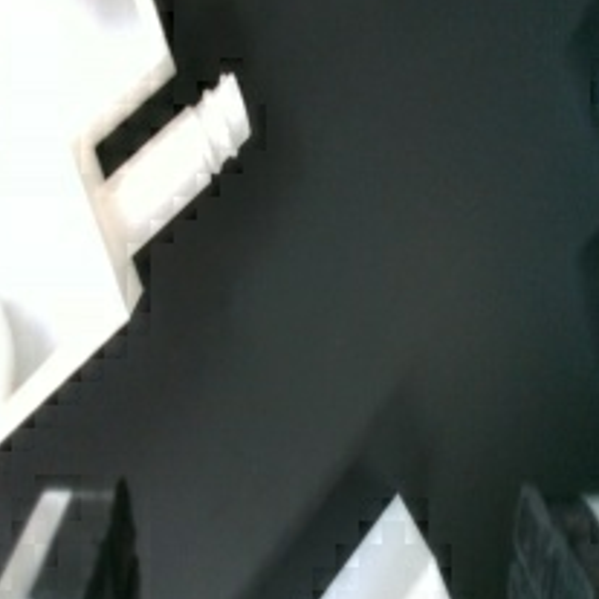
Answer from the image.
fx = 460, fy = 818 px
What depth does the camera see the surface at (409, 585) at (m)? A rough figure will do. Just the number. 0.16
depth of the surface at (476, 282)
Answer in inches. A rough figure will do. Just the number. 7
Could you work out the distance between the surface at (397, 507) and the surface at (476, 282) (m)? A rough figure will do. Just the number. 0.06
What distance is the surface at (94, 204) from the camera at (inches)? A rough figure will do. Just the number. 5
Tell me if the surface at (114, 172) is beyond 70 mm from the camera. Yes
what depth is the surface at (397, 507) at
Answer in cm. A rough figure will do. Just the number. 18
